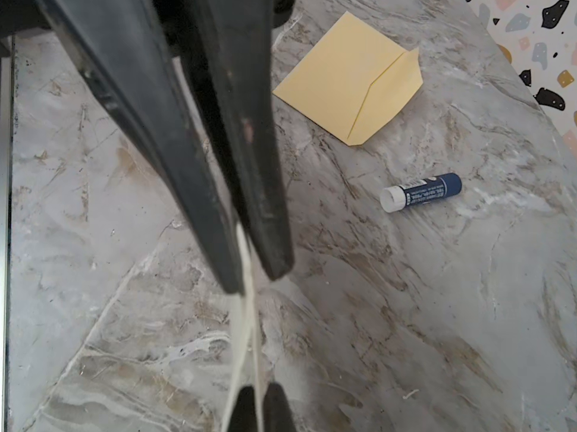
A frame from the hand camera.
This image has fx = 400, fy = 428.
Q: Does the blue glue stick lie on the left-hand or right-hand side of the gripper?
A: right
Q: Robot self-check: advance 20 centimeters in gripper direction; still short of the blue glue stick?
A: yes
